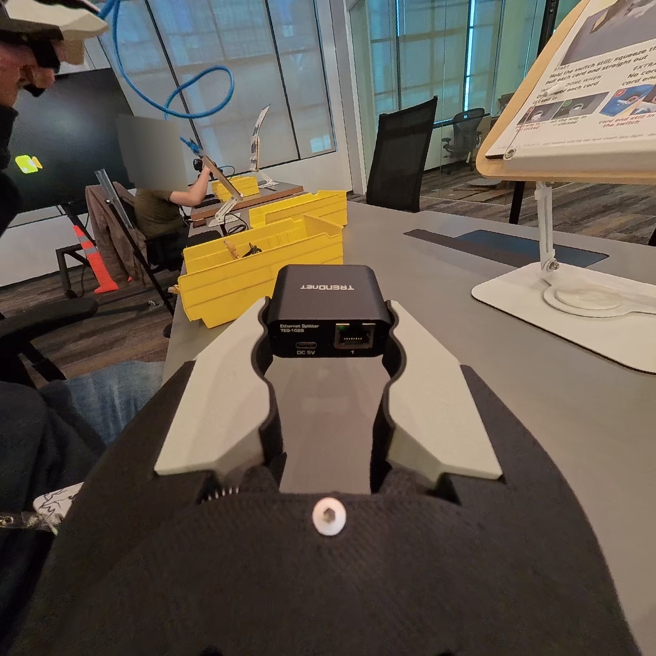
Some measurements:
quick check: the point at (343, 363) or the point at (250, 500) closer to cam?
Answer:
point at (250, 500)
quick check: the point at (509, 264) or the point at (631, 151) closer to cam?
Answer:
point at (631, 151)
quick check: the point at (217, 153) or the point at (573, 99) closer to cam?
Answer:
point at (573, 99)
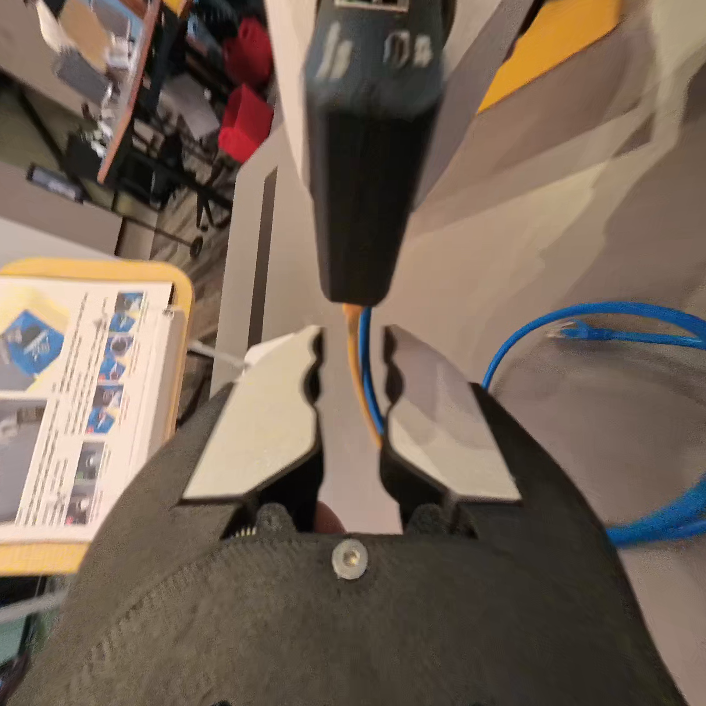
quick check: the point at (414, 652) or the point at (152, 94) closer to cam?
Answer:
point at (414, 652)
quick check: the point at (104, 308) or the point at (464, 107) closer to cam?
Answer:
point at (464, 107)
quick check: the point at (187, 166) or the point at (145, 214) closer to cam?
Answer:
point at (187, 166)
